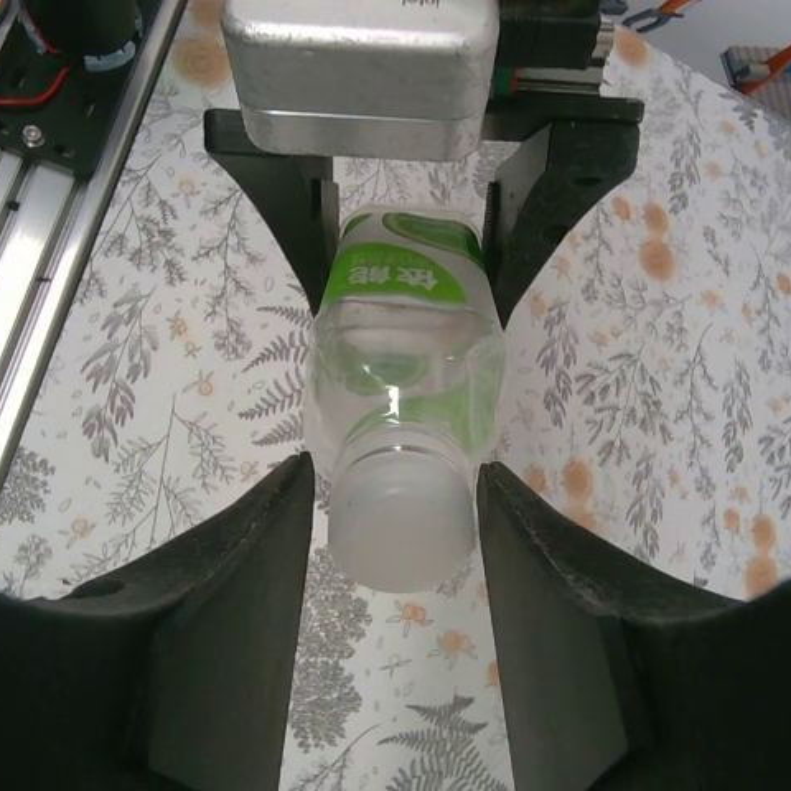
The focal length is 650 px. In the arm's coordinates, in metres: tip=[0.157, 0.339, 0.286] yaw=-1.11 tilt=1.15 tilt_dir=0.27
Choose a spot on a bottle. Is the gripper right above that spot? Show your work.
Bottle: at (407, 341)
Where the gripper would land: (394, 476)
Gap right in the picture: about 0.008 m
Gap up in the picture: about 0.037 m
Picture right, in the arm's axes = (cos(yaw), sin(yaw)) = (cos(-1.11), sin(-1.11)) = (0.445, -0.896)
Picture up, in the arm's axes = (-sin(yaw), cos(yaw)) = (0.896, 0.445)
Move = gap right * picture right + gap up * picture up = 0.008 * (0.445, -0.896) + 0.037 * (0.896, 0.445) = (0.037, 0.009) m
Target = tip + move = (0.157, 0.339) + (0.037, 0.009) = (0.194, 0.348) m
Distance to move = sqrt(0.037^2 + 0.009^2) = 0.038 m
Lined up (within 0.02 m)? 0.038 >= 0.02, so no
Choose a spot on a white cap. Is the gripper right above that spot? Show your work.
White cap: at (401, 503)
Where the gripper would land: (394, 476)
Gap right in the picture: about -0.004 m
Gap up in the picture: about -0.007 m
Picture right, in the arm's axes = (cos(yaw), sin(yaw)) = (cos(-1.11), sin(-1.11)) = (0.445, -0.896)
Picture up, in the arm's axes = (-sin(yaw), cos(yaw)) = (0.896, 0.445)
Move = gap right * picture right + gap up * picture up = -0.004 * (0.445, -0.896) + (-0.007) * (0.896, 0.445) = (-0.008, 0.000) m
Target = tip + move = (0.157, 0.339) + (-0.008, 0.000) = (0.149, 0.339) m
Distance to move = sqrt((-0.008)^2 + 0.000^2) = 0.008 m
Lined up (within 0.02 m)? 0.008 < 0.02, so yes
